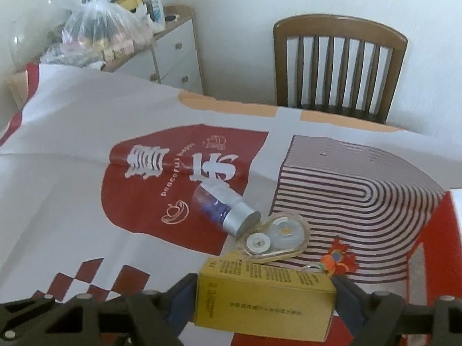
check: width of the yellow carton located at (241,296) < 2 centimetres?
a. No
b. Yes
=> a
